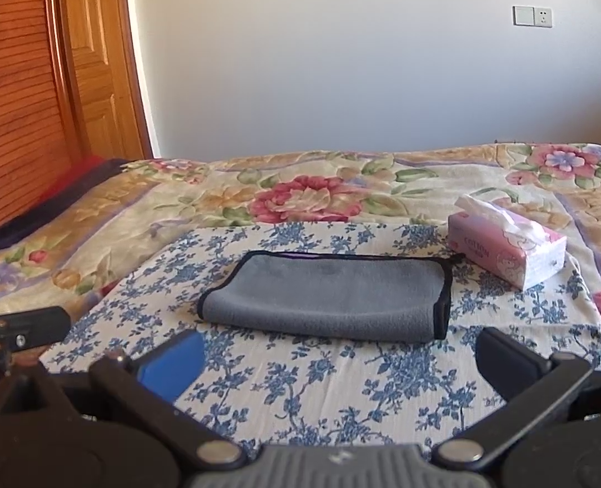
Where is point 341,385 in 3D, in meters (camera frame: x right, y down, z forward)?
(0.039, 0.141, 0.391)

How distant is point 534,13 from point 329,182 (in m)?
1.269

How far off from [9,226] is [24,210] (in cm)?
12.6

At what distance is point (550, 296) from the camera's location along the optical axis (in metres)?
0.454

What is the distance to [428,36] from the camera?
5.061ft

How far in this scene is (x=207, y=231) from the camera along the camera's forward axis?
79.6 cm

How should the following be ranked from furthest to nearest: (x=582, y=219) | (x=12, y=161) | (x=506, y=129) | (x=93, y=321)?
1. (x=506, y=129)
2. (x=12, y=161)
3. (x=582, y=219)
4. (x=93, y=321)

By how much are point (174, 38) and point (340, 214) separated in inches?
64.83

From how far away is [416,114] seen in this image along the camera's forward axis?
1.720 m

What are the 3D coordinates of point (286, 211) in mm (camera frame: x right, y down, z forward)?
(-30, -68, 871)

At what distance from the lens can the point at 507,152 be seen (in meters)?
0.955

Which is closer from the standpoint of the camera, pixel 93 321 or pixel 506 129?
pixel 93 321

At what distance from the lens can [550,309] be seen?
0.434 m

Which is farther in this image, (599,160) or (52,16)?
(52,16)

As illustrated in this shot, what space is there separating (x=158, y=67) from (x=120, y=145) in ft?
1.543

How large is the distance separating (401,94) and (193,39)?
108.7 cm

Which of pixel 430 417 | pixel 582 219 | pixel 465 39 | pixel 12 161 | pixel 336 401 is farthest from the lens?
pixel 465 39

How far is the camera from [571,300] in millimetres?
439

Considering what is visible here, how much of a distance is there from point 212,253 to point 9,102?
0.757m

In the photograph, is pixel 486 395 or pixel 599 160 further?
pixel 599 160

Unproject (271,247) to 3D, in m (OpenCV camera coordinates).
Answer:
(-0.048, 0.006, 0.691)

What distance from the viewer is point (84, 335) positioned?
0.516 metres

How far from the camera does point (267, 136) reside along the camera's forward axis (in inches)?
79.04
